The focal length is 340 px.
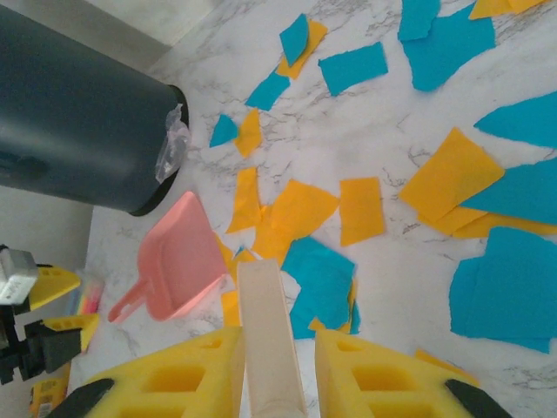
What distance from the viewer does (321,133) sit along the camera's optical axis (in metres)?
0.338

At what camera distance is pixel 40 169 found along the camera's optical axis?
42.4 cm

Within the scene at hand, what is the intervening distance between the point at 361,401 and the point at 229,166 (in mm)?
393

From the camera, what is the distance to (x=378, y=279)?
0.270 m

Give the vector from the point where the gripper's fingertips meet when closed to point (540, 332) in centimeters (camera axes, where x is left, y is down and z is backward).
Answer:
(-15.0, 3.3, -10.2)

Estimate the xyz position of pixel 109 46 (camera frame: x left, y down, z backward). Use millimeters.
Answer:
(306, -299, -614)

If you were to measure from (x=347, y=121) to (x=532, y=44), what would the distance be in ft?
0.467

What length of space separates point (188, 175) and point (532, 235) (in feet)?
1.353

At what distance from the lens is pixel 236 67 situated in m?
0.464

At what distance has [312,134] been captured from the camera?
0.347 m

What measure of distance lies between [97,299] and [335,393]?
67.0cm

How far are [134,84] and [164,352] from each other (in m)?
0.492

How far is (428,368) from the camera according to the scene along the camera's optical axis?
67 mm

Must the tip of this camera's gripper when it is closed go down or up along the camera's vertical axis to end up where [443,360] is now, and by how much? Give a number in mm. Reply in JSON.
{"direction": "down", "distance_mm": 64}

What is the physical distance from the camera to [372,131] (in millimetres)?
299

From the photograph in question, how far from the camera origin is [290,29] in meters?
0.400

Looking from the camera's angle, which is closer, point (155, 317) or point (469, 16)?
point (469, 16)

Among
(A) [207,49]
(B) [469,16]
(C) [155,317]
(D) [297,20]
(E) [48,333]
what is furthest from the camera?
(A) [207,49]

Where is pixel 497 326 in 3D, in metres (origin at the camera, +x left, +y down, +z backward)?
(-0.135, 0.070, -0.209)

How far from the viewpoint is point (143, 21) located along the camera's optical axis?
1.836 ft

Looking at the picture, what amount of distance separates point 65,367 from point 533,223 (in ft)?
2.625

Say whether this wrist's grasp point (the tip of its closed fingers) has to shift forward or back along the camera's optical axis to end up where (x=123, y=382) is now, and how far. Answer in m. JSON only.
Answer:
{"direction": "back", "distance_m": 0.031}

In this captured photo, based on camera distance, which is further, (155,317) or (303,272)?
(155,317)

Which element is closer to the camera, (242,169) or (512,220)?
(512,220)

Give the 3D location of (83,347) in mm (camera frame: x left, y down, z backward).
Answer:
(218, 152, -380)

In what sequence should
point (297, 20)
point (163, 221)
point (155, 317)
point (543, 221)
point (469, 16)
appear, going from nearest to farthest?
point (543, 221) < point (469, 16) < point (297, 20) < point (155, 317) < point (163, 221)

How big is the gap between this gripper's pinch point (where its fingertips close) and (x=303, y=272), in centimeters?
22.9
